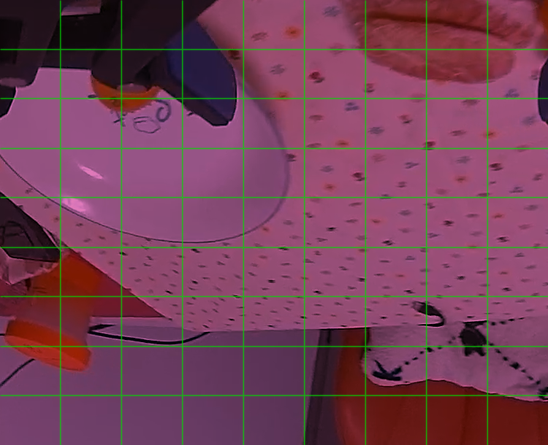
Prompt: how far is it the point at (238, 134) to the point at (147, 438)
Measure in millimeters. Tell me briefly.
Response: That's roughly 1108 mm.

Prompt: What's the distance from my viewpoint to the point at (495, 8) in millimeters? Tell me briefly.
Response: Depth: 204 mm.

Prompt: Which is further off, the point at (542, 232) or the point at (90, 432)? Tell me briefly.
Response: The point at (90, 432) is deeper.

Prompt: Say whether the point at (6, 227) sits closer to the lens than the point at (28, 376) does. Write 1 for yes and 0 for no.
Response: 1

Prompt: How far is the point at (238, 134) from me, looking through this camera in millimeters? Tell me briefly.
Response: Its depth is about 328 mm.

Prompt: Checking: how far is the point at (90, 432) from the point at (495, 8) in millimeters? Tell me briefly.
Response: Just about 1154 mm.

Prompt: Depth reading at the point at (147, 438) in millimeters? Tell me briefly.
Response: Looks like 1230 mm.

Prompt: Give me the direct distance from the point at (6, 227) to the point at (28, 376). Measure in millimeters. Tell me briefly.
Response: Close to 613 mm.

